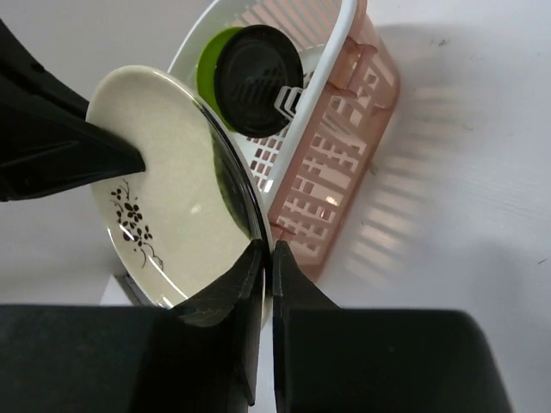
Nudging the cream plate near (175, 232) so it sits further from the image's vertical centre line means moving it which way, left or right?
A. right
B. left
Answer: B.
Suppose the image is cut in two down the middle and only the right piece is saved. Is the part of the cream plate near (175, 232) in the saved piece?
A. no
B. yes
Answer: A.
